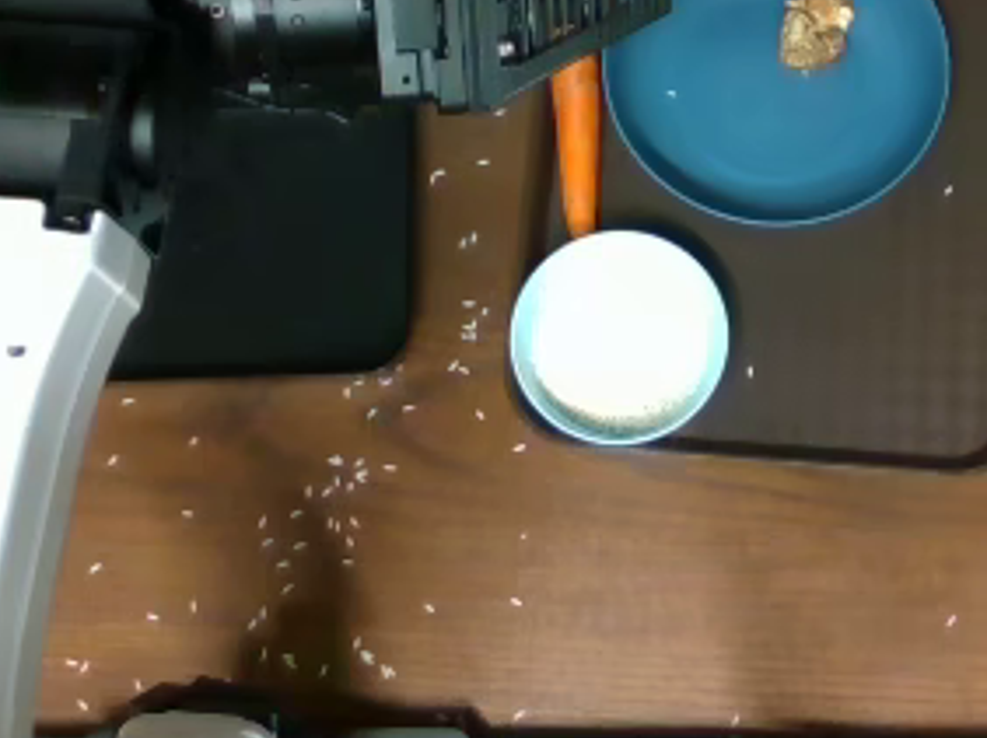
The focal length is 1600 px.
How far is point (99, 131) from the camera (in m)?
0.46
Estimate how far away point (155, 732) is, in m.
0.66
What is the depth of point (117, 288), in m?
0.47
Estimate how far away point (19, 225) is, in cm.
44.5
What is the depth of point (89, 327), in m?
0.46
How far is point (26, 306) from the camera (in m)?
0.44
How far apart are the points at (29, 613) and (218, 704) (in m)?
0.28
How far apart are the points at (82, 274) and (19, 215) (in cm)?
2.4
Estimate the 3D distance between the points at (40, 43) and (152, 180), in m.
0.05
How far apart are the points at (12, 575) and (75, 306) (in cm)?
7.4
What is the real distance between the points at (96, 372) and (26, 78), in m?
0.09
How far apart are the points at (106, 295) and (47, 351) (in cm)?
2.8
